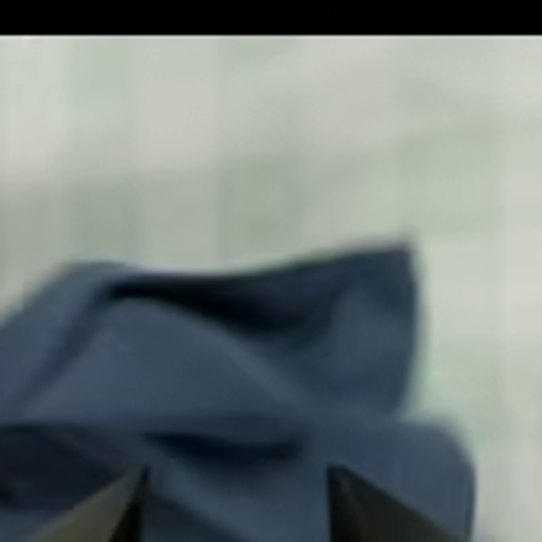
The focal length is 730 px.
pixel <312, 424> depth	30.4 centimeters
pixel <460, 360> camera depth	29.6 centimeters
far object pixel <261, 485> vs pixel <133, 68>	pixel <133, 68>
